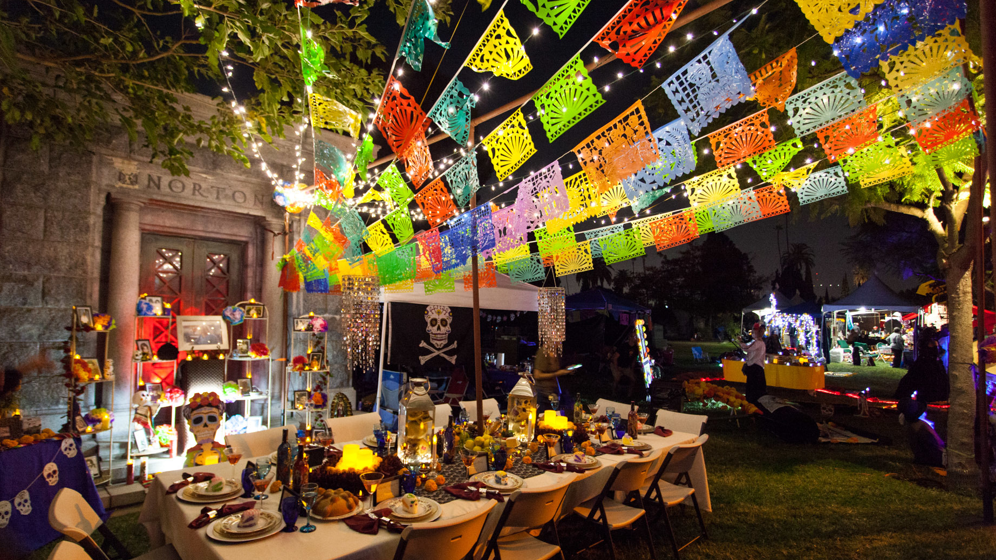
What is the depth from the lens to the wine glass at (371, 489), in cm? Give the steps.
Opposite edges: (382, 473), (372, 506)
Actual size across the line of sight ≈ 20.4 cm
Size in the image = √((382 - 372)² + (506 - 473)²) = 34 px
Focal length ≈ 460 px
Depth = focal length · actual size / size in the image = 460 · 20.4 / 34 = 276.0 cm
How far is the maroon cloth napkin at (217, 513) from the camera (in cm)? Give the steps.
Opposite edges: (187, 526), (255, 501)
Actual size across the line of sight ≈ 36.8 cm
Size in the image = √((255 - 187)² + (526 - 501)²) = 72 px
Depth = focal length · actual size / size in the image = 460 · 36.8 / 72 = 235.1 cm
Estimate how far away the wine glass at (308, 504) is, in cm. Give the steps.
Opposite edges: (310, 482), (307, 532)
Actual size across the line of sight ≈ 26.6 cm
Size in the image = √((310 - 307)² + (532 - 482)²) = 50 px
Depth = focal length · actual size / size in the image = 460 · 26.6 / 50 = 244.7 cm
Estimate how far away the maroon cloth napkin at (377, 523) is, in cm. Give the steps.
Opposite edges: (346, 525), (404, 525)
Actual size across the line of sight ≈ 28.2 cm
Size in the image = 404 - 346 = 58 px
Depth = focal length · actual size / size in the image = 460 · 28.2 / 58 = 223.7 cm
